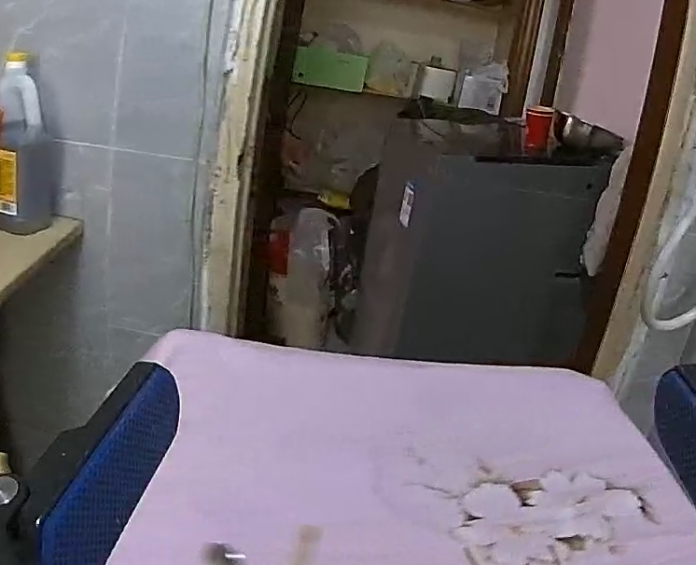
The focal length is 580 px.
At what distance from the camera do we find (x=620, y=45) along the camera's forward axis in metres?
1.325

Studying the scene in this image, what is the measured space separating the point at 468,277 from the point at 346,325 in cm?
69.3

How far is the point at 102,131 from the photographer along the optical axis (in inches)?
30.79

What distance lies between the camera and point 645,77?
119.8cm

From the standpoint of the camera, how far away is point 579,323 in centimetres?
136.4

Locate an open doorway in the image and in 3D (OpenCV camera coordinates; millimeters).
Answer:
[474, 21], at (464, -976, 1963)

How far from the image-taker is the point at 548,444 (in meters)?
0.523

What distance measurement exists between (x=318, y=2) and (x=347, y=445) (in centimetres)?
182.6

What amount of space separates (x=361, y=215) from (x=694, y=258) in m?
1.094

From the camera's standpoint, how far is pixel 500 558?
39.0 centimetres

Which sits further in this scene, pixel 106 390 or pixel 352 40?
pixel 352 40

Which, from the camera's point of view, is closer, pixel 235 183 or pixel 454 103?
pixel 235 183

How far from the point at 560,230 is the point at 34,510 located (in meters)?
1.316

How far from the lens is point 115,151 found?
794 millimetres

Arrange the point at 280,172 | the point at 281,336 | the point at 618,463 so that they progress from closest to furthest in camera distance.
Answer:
the point at 618,463 < the point at 280,172 < the point at 281,336

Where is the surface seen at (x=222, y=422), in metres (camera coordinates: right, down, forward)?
(-0.111, 0.125, 0.489)

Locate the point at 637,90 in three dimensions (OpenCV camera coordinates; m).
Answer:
(0.713, -0.463, 1.233)

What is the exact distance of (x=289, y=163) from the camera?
1.905m
